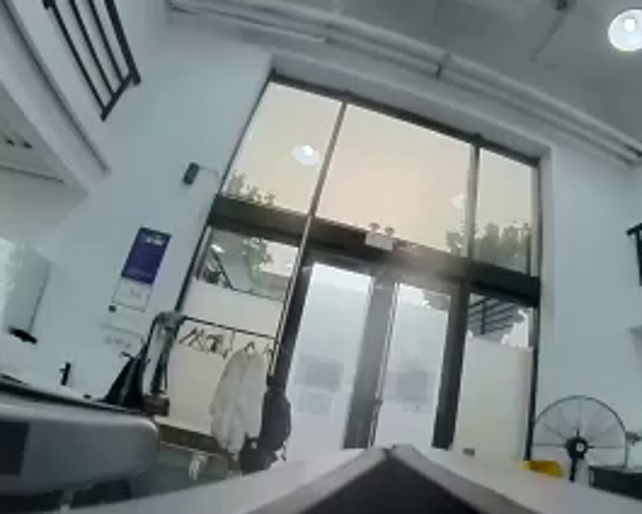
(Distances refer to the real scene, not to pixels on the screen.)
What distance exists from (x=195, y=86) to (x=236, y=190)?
1.23m

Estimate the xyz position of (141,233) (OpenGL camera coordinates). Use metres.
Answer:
(-1.546, 0.199, -3.095)

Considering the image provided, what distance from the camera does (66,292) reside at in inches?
112.90

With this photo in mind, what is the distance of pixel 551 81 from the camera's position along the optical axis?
4.02 m

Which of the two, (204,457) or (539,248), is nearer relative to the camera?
(204,457)

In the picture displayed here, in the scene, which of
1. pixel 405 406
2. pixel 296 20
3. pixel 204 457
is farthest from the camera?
pixel 296 20

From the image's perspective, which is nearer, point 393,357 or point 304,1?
point 393,357

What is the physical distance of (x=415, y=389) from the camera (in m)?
3.18

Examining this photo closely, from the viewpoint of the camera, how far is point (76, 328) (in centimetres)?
277.7

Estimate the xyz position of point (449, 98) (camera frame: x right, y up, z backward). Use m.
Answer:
(1.441, 1.868, -3.894)

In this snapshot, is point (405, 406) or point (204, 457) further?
point (405, 406)

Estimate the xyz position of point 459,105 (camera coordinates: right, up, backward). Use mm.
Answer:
(1553, 1781, -3876)

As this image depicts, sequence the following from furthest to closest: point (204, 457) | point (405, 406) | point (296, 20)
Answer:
point (296, 20), point (405, 406), point (204, 457)

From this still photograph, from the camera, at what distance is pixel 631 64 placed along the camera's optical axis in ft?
11.01

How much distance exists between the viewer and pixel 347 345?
3.26 m

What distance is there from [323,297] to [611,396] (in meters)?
3.20

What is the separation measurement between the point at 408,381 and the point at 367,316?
71.9cm

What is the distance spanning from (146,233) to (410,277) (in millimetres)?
2450

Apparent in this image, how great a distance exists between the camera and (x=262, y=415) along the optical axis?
8.612 feet

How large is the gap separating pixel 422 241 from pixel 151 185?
8.717 ft

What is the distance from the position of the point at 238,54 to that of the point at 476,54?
288.6 cm

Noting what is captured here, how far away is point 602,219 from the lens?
3643 millimetres

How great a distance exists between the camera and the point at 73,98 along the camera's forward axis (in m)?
2.51
